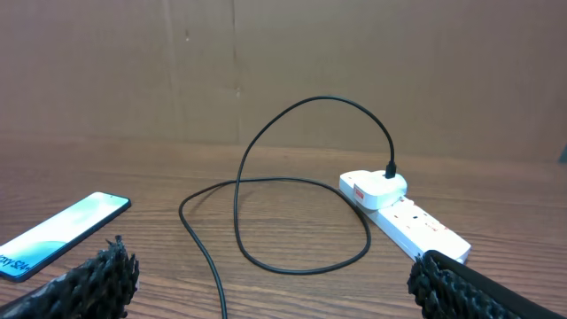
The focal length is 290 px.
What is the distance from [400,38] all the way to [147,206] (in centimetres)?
52.5

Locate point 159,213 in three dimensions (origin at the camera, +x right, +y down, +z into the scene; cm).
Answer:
(-17.9, 8.0, 42.0)

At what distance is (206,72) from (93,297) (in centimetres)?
58.1

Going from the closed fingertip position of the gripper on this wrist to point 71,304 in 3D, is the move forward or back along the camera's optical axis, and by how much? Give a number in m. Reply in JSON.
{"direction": "back", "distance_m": 0.029}

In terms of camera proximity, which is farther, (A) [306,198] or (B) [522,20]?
(B) [522,20]

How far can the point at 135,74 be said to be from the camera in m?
0.623

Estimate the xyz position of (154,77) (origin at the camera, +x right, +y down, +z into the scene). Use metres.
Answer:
(-0.274, -0.175, 0.620)

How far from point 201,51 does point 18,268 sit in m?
0.453

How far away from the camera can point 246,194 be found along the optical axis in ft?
1.527

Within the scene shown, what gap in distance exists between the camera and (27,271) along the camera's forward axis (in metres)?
0.311

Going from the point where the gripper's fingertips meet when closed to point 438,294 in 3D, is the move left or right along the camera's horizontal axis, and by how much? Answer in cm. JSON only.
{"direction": "right", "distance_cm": 4.7}

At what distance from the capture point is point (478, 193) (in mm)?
472

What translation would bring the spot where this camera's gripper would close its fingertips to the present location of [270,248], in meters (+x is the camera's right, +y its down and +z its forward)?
(-0.013, 0.077, 0.262)

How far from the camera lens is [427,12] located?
1.665 feet

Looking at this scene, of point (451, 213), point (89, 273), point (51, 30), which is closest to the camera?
point (89, 273)

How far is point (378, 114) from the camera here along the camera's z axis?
59.2 centimetres

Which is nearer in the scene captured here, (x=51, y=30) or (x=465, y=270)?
(x=465, y=270)

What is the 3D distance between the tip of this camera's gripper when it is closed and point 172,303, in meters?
0.246

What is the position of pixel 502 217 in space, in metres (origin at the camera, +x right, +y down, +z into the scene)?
(0.322, 0.086, 0.413)

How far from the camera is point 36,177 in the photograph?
51.4cm

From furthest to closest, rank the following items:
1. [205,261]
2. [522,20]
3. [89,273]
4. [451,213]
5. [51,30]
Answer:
[51,30] → [522,20] → [451,213] → [205,261] → [89,273]

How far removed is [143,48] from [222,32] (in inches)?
7.01

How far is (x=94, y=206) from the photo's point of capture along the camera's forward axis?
420mm

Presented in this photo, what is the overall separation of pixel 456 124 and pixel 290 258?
1.509ft

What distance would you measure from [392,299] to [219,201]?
0.274m

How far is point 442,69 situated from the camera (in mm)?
541

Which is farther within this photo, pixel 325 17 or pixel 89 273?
pixel 325 17
